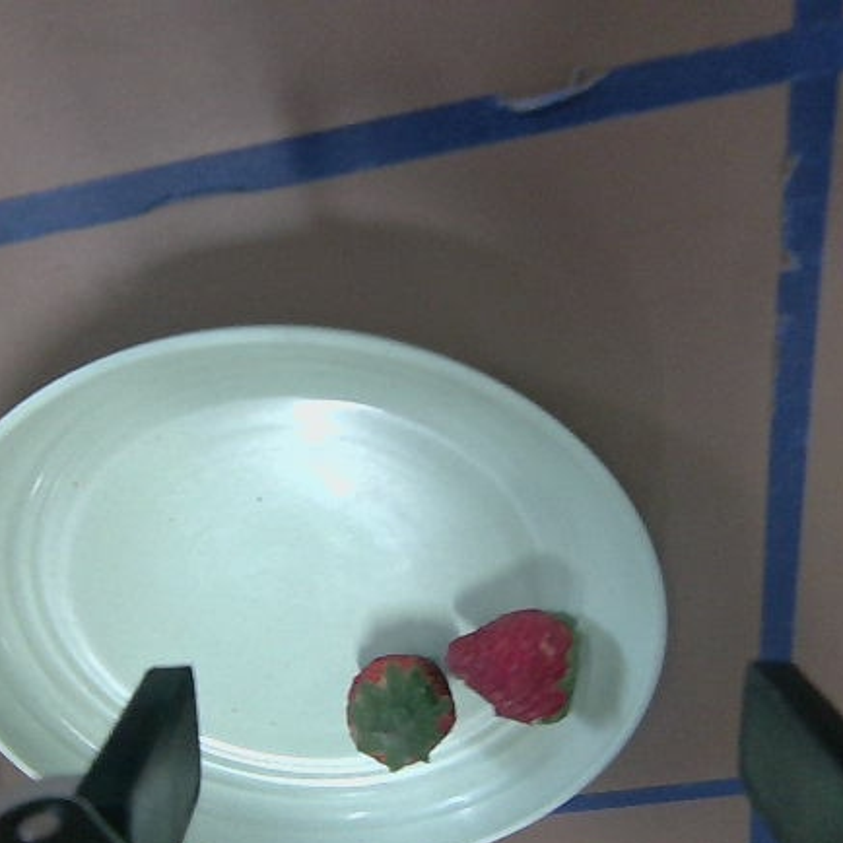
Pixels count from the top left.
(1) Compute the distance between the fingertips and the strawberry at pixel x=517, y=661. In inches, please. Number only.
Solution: 3.8
